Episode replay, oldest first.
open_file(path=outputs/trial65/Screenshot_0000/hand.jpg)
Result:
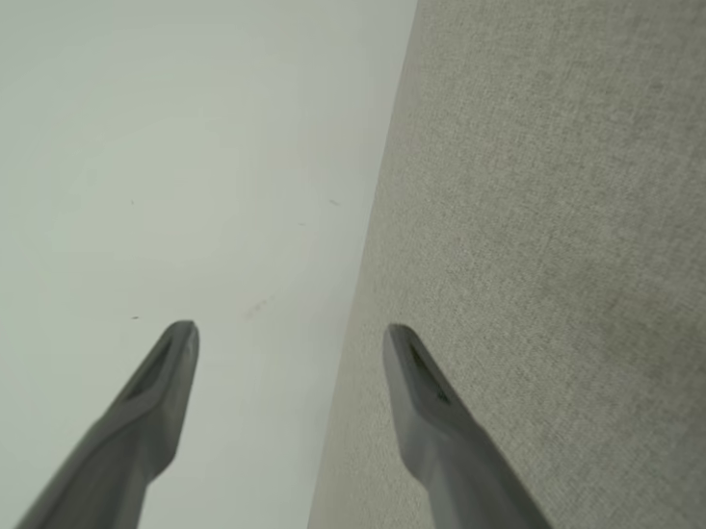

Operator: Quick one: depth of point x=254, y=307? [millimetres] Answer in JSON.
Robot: {"value_mm": 624}
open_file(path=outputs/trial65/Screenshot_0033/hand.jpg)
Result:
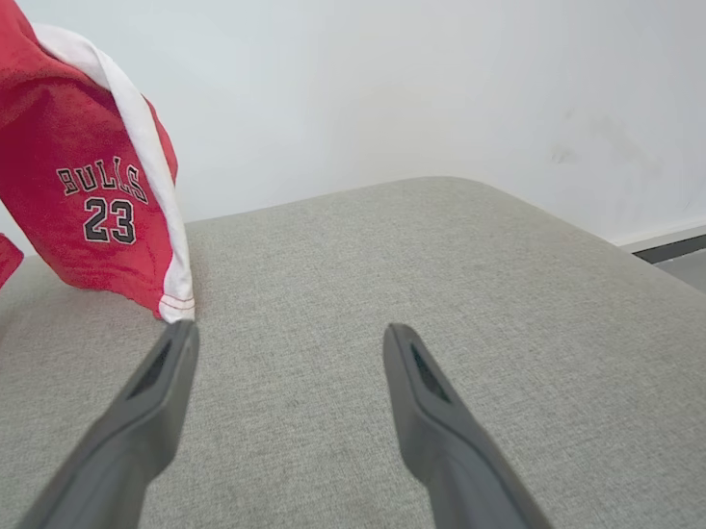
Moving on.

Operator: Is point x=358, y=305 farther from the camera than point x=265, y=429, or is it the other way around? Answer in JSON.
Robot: {"value": "point x=358, y=305"}
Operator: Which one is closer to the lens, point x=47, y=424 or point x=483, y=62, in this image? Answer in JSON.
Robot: {"value": "point x=47, y=424"}
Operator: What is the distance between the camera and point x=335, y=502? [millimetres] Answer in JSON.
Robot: {"value_mm": 192}
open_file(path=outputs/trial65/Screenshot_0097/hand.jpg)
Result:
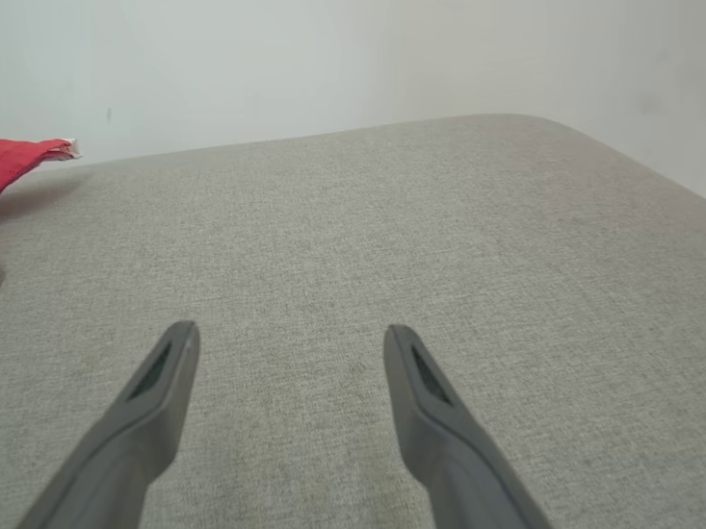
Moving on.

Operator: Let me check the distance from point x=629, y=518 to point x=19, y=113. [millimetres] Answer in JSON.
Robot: {"value_mm": 629}
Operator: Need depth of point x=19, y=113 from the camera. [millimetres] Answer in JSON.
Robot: {"value_mm": 498}
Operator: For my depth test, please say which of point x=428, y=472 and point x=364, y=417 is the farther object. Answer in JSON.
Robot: {"value": "point x=364, y=417"}
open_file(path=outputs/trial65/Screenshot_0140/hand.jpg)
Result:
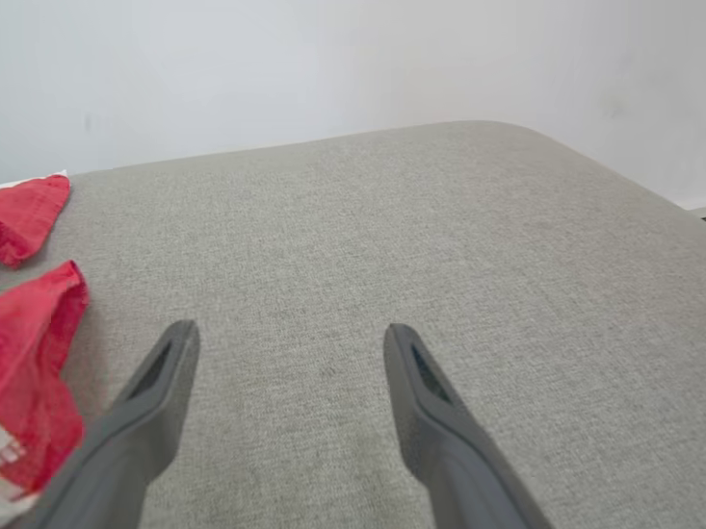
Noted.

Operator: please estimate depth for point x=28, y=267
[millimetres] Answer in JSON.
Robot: {"value_mm": 243}
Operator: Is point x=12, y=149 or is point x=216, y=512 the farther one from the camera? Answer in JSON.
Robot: {"value": "point x=12, y=149"}
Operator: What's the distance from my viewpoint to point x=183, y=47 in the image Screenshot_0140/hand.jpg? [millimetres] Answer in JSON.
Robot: {"value_mm": 512}
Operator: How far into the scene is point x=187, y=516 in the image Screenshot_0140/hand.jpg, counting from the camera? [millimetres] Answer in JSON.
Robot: {"value_mm": 151}
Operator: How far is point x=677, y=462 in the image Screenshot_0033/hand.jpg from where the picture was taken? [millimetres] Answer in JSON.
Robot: {"value_mm": 210}
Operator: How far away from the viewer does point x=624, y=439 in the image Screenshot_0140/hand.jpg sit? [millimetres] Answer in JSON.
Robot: {"value_mm": 183}
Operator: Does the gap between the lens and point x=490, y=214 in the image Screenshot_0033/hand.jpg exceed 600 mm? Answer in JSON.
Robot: {"value": false}
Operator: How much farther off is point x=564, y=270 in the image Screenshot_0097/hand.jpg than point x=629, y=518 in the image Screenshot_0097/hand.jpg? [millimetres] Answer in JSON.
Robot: {"value_mm": 95}
